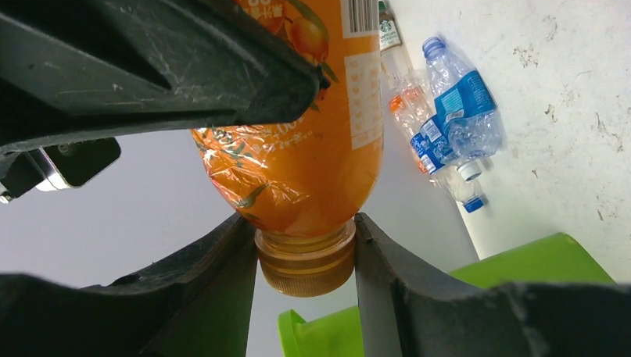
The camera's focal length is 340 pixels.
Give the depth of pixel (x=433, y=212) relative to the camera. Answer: roughly 72.3 cm
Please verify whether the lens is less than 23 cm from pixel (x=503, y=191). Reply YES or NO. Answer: NO
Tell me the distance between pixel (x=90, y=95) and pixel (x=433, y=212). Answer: roughly 71.9 cm
